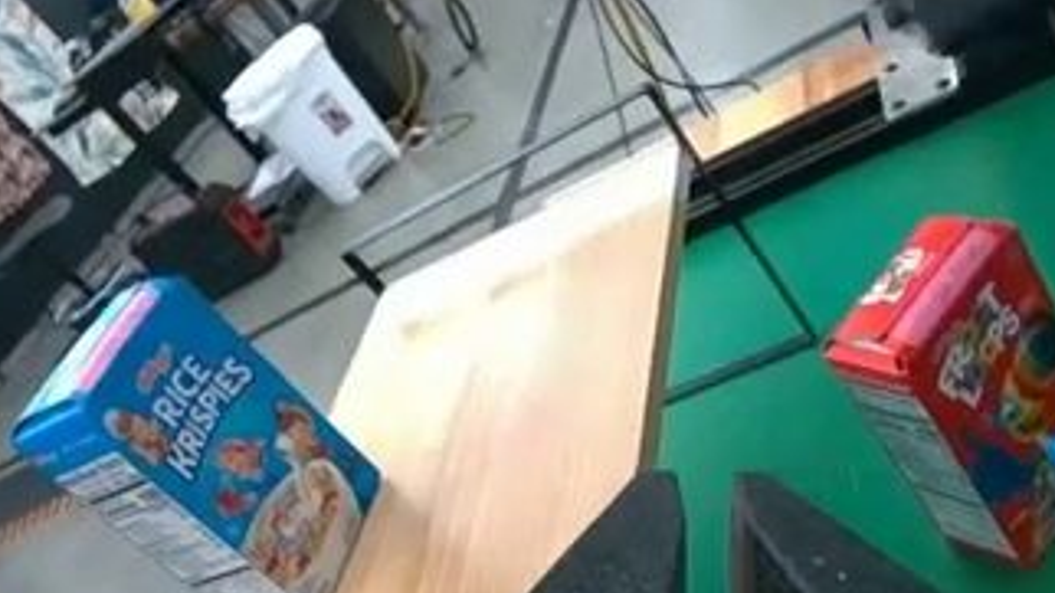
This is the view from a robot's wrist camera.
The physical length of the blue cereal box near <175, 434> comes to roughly 0.127 m.
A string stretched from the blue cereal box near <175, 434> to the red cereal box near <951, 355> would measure 0.273 m.
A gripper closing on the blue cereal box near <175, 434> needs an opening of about 0.080 m.
